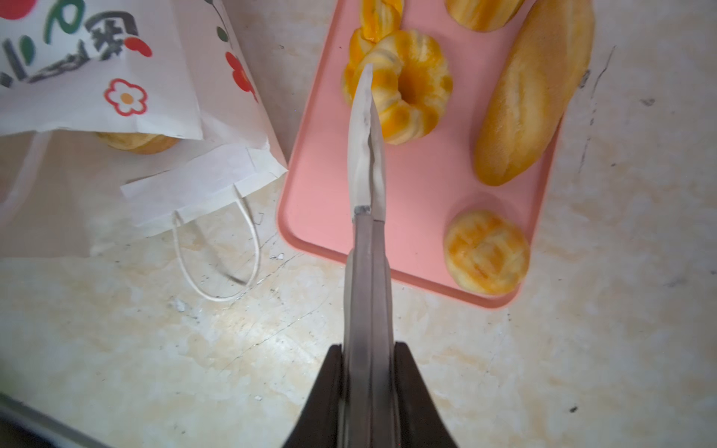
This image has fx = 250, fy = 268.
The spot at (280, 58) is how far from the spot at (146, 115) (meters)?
0.179 m

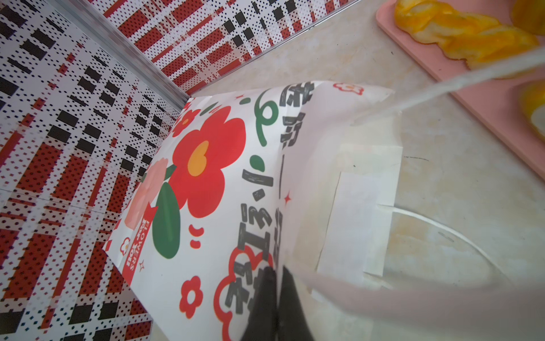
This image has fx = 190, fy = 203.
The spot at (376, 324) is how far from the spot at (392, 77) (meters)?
0.288 m

